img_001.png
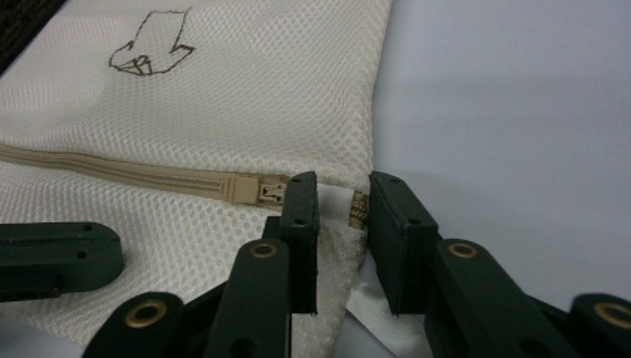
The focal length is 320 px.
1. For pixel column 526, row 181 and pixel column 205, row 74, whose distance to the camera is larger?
Pixel column 205, row 74.
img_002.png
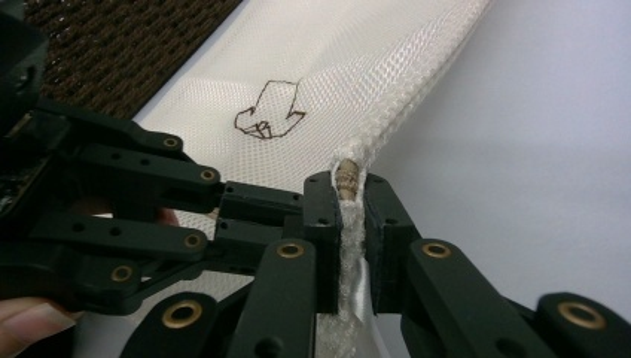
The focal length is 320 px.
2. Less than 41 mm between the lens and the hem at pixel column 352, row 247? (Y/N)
N.
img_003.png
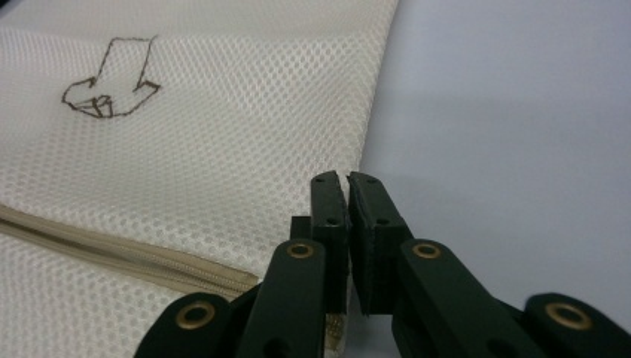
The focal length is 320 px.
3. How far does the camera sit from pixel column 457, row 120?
About 140 mm from the camera.
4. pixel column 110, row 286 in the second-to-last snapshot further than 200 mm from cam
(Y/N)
N.
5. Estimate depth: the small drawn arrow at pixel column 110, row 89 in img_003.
Around 192 mm.
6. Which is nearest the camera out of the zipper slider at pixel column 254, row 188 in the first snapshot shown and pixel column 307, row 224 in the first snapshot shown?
pixel column 307, row 224 in the first snapshot shown
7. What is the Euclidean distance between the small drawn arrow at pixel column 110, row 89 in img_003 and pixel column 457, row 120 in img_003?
Close to 193 mm.
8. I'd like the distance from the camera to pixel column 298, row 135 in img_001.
Around 132 mm.
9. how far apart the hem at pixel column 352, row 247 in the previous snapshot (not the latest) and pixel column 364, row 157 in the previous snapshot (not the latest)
About 39 mm.
